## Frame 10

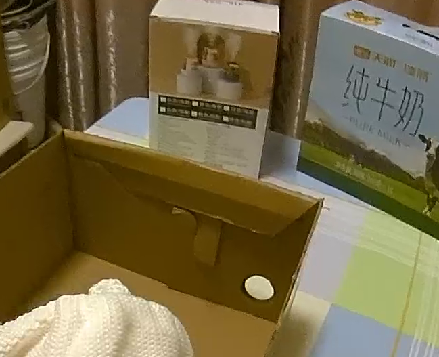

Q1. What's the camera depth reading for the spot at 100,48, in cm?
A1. Looking through the camera, the spot at 100,48 is about 161.6 cm away.

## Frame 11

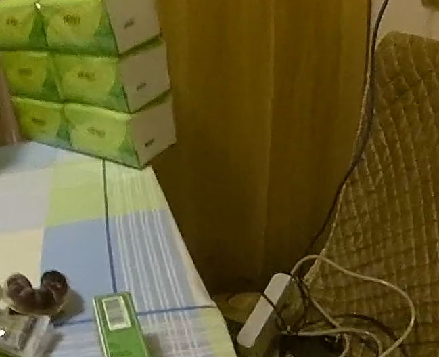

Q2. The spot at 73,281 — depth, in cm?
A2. The camera depth at the spot at 73,281 is 49.2 cm.

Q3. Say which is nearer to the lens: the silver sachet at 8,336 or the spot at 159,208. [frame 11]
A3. Of the spot at 159,208 and the silver sachet at 8,336, the one nearer the lens is the silver sachet at 8,336.

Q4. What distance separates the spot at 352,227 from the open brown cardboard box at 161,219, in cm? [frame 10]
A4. Measured in 3D, the distance from the spot at 352,227 to the open brown cardboard box at 161,219 is 24.5 cm.

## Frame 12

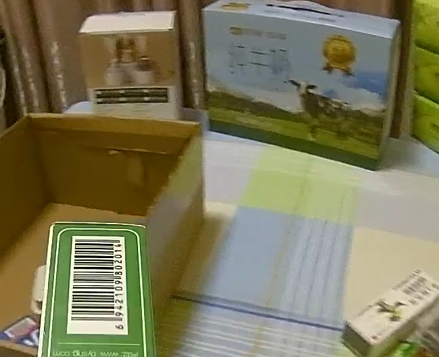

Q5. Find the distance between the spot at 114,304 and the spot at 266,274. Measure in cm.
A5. The 3D distance between the spot at 114,304 and the spot at 266,274 comes to 42.4 cm.

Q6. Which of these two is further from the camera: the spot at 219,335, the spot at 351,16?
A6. Measured from the camera, the farther of the spot at 219,335 and the spot at 351,16 is the spot at 351,16.

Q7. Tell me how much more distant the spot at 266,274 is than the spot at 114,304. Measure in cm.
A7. Seen from the camera, the spot at 266,274 lies further off than the spot at 114,304 by about 41.1 cm.

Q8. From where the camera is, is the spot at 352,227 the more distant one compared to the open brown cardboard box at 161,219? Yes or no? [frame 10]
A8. yes

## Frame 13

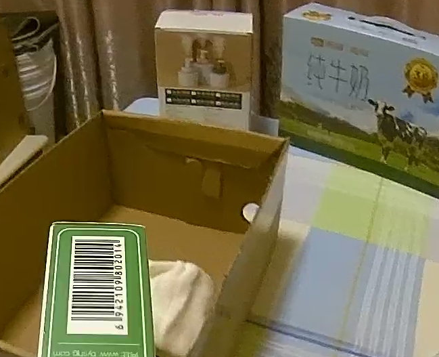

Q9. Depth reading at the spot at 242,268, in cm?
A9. The distance between the lens and the spot at 242,268 is 37.2 cm.

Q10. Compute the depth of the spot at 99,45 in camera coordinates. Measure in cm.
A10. The spot at 99,45 sits 175.6 cm from the camera.

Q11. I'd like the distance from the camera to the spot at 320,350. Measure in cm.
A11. Seen from the camera, the spot at 320,350 lies at a depth of 44.8 cm.

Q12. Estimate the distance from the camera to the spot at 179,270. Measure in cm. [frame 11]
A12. The distance between the lens and the spot at 179,270 is 51.3 cm.

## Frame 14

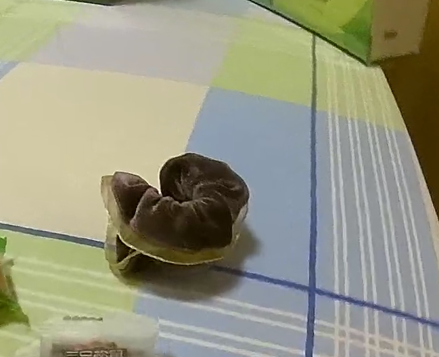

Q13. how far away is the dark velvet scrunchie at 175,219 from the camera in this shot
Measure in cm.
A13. The camera is separated from the dark velvet scrunchie at 175,219 by 19.9 cm.

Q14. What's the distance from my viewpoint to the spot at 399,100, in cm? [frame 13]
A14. Measured from the camera, the spot at 399,100 is 66.5 cm away.

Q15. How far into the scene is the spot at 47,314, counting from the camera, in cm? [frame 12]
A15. The spot at 47,314 sits 11.4 cm from the camera.

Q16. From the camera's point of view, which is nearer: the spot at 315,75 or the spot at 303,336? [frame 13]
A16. From the camera's viewpoint, the closer of the spot at 315,75 and the spot at 303,336 is the spot at 303,336.

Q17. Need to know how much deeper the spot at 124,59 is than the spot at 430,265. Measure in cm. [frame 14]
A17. The additional distance from the camera to the spot at 124,59, beyond the spot at 430,265, is 12.8 cm.

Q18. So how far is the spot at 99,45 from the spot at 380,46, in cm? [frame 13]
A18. The Euclidean distance from the spot at 99,45 to the spot at 380,46 measures 130.7 cm.

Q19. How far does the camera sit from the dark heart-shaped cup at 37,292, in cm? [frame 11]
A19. The dark heart-shaped cup at 37,292 appears at a camera distance of 42.0 cm.

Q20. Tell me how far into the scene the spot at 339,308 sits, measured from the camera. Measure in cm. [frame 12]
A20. Relative to the camera, the spot at 339,308 sits at a depth of 48.9 cm.

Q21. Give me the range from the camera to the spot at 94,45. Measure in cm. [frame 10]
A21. Seen from the camera, the spot at 94,45 lies at a depth of 161.6 cm.

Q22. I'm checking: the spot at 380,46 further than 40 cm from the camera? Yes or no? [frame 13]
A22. yes

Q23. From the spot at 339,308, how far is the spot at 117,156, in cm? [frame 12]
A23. The spot at 339,308 and the spot at 117,156 sit about 29.5 cm from each other.

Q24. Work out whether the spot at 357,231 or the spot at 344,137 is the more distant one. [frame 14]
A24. For the spot at 357,231 versus the spot at 344,137, the deeper object is the spot at 344,137.

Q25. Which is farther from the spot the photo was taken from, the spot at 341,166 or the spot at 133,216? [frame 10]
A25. Measured from the camera, the farther of the spot at 341,166 and the spot at 133,216 is the spot at 341,166.

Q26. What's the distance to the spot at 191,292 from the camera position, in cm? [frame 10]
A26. Seen from the camera, the spot at 191,292 lies at a depth of 43.1 cm.

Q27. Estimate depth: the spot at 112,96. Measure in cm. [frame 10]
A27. The distance between the camera and the spot at 112,96 comes out to 168.3 cm.

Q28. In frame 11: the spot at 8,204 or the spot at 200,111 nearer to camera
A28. Of the spot at 8,204 and the spot at 200,111, nearest the camera position is the spot at 8,204.

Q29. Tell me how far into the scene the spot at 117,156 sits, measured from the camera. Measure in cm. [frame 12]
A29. The depth of the spot at 117,156 is 57.7 cm.

